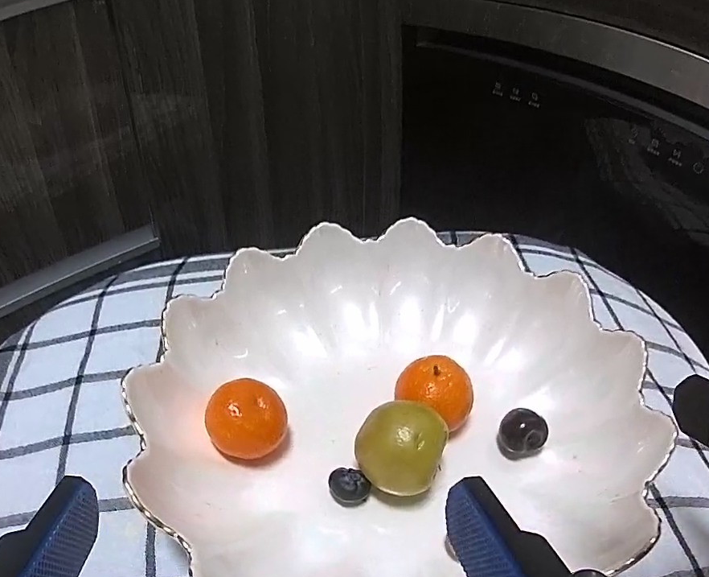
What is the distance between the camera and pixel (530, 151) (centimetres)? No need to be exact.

approx. 60 centimetres

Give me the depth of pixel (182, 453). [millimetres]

approx. 229 millimetres

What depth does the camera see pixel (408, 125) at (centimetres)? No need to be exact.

approx. 74 centimetres

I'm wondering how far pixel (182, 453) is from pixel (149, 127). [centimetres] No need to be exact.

approx. 44 centimetres

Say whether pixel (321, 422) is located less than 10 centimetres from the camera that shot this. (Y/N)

N

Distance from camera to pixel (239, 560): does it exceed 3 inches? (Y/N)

Y

